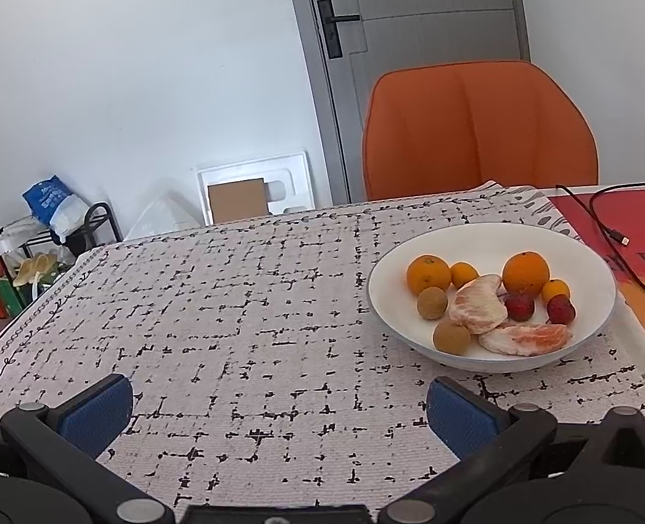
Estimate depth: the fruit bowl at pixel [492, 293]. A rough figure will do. 352 millimeters
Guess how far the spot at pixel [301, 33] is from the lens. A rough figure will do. 1609 millimeters
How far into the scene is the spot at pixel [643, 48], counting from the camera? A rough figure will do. 831 millimeters
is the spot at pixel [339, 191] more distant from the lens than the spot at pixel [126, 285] yep
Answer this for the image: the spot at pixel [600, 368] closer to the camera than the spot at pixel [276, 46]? yep
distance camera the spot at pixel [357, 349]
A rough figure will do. 362 millimeters
